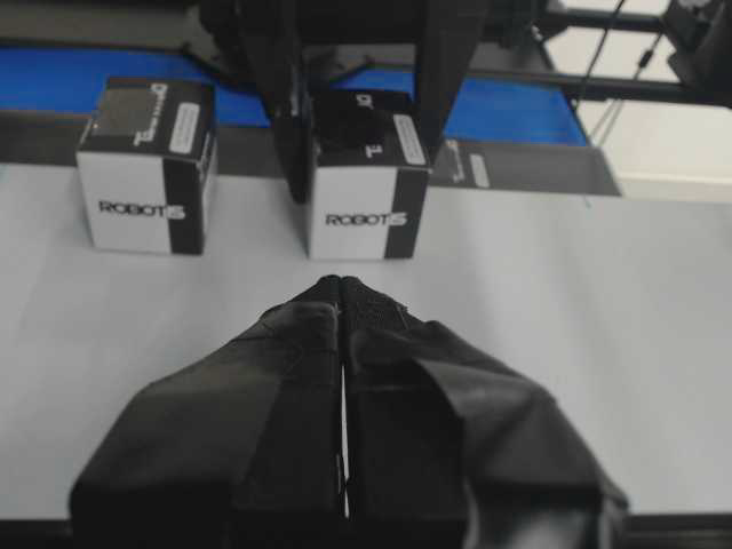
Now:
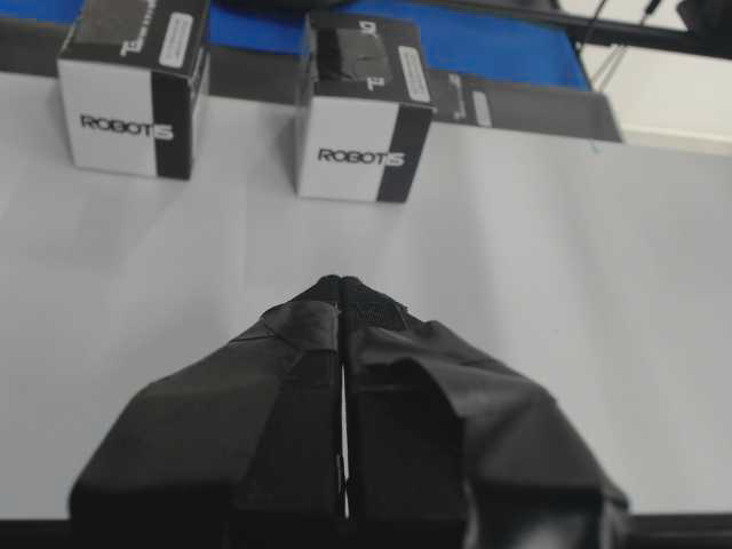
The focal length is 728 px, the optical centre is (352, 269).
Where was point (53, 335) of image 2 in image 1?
[78, 408]
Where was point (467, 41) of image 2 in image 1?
[465, 106]
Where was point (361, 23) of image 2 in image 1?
[358, 96]
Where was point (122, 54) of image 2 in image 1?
[136, 144]
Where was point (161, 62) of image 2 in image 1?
[171, 149]
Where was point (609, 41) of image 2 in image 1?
[604, 97]
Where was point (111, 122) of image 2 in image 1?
[127, 206]
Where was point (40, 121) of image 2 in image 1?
[62, 208]
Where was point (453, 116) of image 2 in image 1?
[452, 179]
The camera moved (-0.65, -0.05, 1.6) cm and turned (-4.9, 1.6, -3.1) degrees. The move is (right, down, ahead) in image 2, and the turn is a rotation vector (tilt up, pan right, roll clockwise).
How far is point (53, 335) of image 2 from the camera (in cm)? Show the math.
Same point in image 1: (78, 408)
Lens distortion: small
Without the rotation = (78, 408) rotated by (4.9, -1.6, 3.1) degrees = (52, 330)
Disparity in y = 330 − 335 = -5 px, too small to triangulate
Depth ≈ 25.3 cm
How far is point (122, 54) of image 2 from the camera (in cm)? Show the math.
Same point in image 1: (136, 144)
Lens distortion: small
Without the rotation = (136, 144) rotated by (4.9, -1.6, 3.1) degrees = (118, 65)
Disparity in y = 65 − 54 = 11 px
Pixels from centre = 65 − 269 = -204 px
Depth = (focal length × move down − pixels from centre × move ahead) / disparity = (728 × (-0.05) − (-204) × 1.6) / 11 = (-36.4 − (-326.4)) / 11 = 290 / 11 = 26.4 cm
